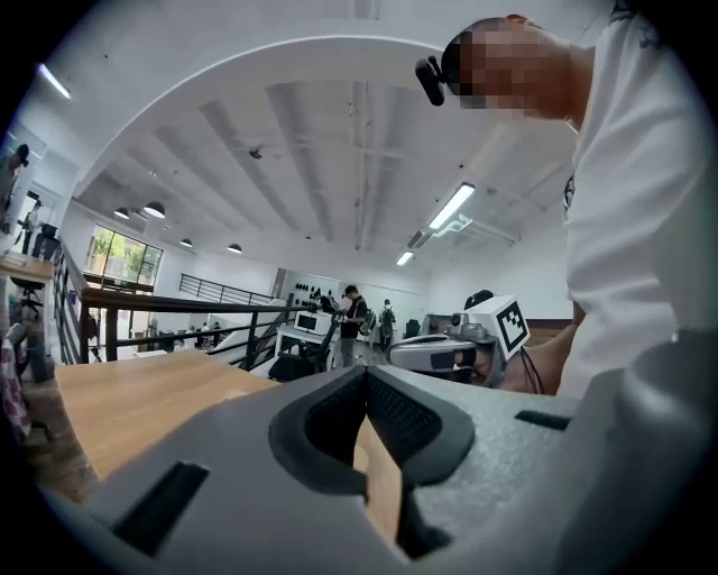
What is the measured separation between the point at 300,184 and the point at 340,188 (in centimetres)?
100.9

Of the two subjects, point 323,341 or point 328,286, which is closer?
point 323,341

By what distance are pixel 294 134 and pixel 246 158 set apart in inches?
60.83

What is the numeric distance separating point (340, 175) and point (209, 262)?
6.423m

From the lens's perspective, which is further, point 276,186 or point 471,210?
point 276,186

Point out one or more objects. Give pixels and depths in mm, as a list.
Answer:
- ceiling (337, 146): 2211 mm

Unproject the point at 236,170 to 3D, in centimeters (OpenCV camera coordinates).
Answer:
(-290.5, -265.5, 296.5)

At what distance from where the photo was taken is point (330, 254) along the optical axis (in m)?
6.093

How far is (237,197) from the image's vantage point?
4081mm

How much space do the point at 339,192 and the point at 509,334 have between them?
13.399 ft

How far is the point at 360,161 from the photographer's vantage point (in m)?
2.212

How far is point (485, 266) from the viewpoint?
3.208 meters

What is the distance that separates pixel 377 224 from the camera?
435.4 cm

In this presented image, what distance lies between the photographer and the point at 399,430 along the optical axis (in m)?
0.065

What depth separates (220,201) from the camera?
13.860ft

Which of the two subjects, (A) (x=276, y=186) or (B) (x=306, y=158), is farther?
(A) (x=276, y=186)

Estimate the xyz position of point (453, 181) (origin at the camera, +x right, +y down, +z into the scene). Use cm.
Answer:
(148.0, -166.0, 229.4)

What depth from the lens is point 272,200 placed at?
413.5 cm
